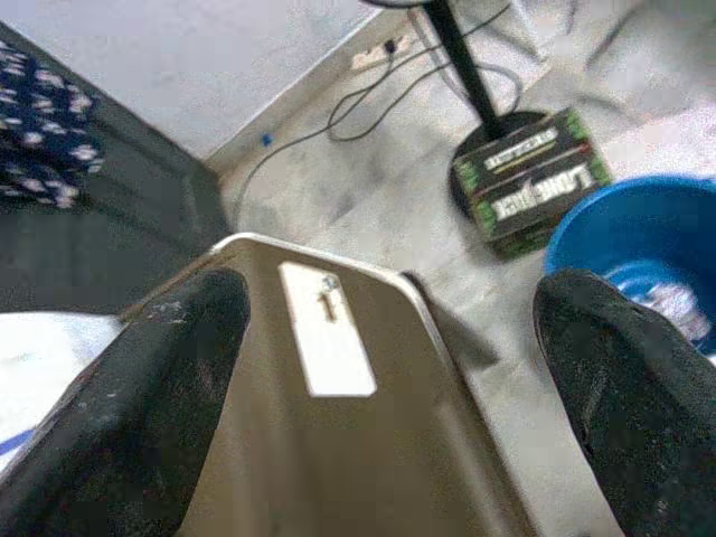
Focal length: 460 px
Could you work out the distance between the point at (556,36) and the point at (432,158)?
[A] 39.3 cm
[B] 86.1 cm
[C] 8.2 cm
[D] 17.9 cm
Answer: [A]
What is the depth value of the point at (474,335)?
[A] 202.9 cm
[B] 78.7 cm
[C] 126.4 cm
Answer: [B]
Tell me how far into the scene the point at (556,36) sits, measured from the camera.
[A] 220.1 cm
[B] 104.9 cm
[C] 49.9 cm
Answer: [B]
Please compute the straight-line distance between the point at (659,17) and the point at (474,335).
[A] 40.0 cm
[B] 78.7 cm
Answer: [B]
